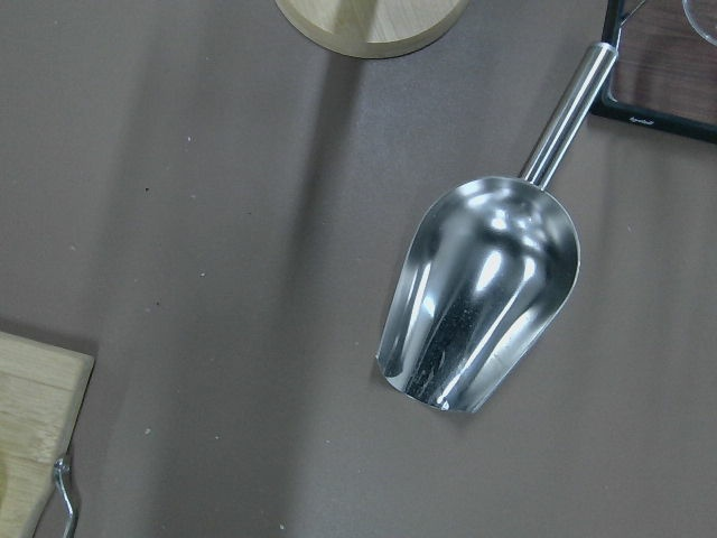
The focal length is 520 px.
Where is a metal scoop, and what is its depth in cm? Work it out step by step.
Pixel: (489, 274)
Opposite edges: (423, 401), (603, 42)
Size in pixels = √((603 - 423)² + (401 - 42)²) = 402 px
Real size ≈ 23.8 cm
Distance = focal length × real size / size in pixels = 520 × 23.8 / 402 = 30.8 cm
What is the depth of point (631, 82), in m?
0.357
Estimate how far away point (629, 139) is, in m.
0.360
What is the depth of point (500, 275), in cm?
31.3
